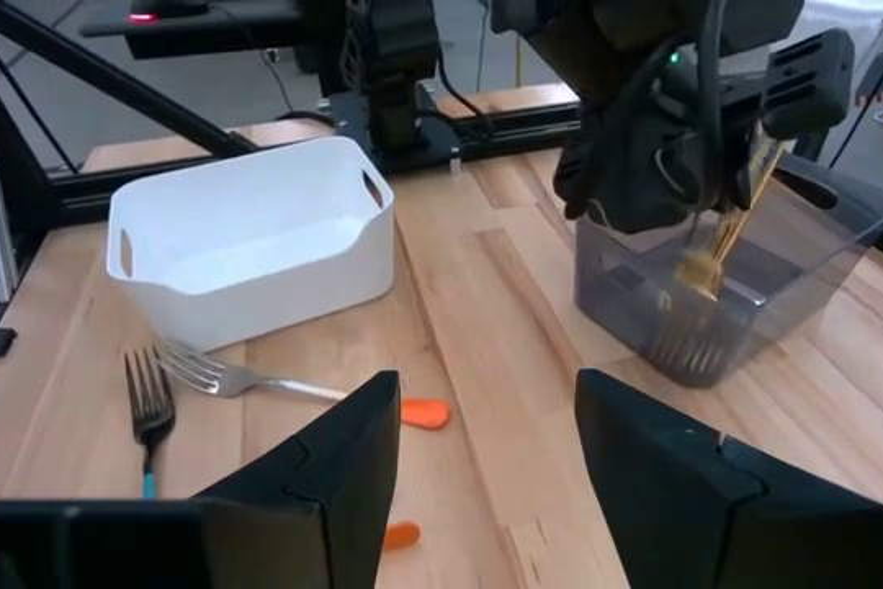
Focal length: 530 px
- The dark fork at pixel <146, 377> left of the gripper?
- yes
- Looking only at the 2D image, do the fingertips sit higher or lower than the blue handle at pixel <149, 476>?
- The fingertips are higher in the 2D image.
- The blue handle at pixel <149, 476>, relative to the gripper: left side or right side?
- Left.
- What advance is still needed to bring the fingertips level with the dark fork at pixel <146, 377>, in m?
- Approx. 0.230 m.
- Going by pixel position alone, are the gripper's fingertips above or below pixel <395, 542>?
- In the photo, the gripper's fingertips are above pixel <395, 542>.
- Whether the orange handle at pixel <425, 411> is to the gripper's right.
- no
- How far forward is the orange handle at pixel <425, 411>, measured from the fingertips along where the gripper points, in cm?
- Roughly 19.5 cm ahead of the tips.
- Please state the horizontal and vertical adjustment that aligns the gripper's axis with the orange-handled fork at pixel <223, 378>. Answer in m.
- It's 0.165 m to the left and 0.125 m down in the gripper's frame.
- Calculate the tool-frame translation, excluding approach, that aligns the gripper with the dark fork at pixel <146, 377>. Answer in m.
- The sideways and vertical offset from the gripper's axis to the dark fork at pixel <146, 377> is 0.221 m to the left and 0.126 m down.
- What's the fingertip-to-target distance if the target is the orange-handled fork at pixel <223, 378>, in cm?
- About 30.6 cm straight-line.
